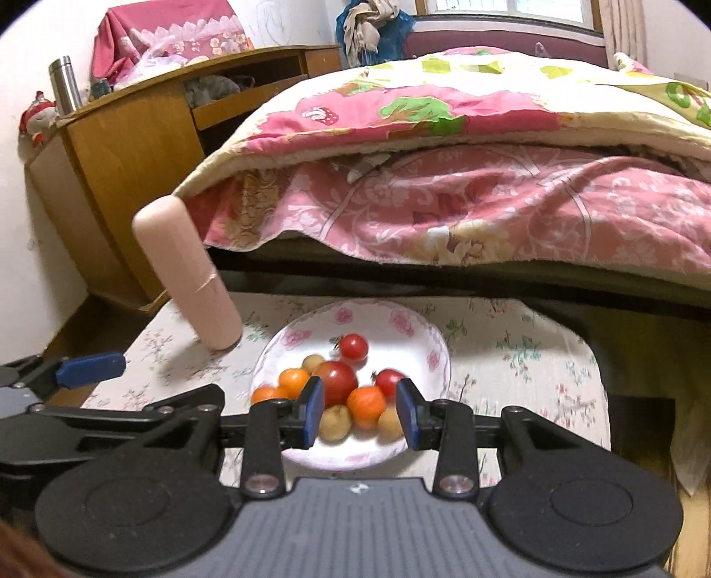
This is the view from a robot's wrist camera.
Is the surface at x=248, y=61 in excess of 300 mm from the lens? Yes or no?
=> yes
How far from the smaller cherry tomato at x=353, y=347 is the big red tomato at x=337, y=378? Answer in mm.
=> roughly 46 mm
Tell me how far into the scene the big red tomato at x=337, y=378 sits, measured from the camera. Answer in mm.
=> That's 273 mm.
In this photo, does the smaller cherry tomato at x=353, y=347 lie less than 150 mm from the point the shot was taken from? Yes or no?
=> no
How far does the surface at x=135, y=242 lie from the point of view of this shot? Answer in mm.
=> 639 mm, roughly.
Measure how far the surface at x=391, y=73 and the surface at x=318, y=246 are from each other. Answer in mm.
=> 391 mm
the surface at x=566, y=159 vs the surface at x=318, y=246, which is further away
=> That's the surface at x=318, y=246.
Work out how far the surface at x=135, y=242 is from the surface at x=566, y=159. Answer in mm.
=> About 821 mm.
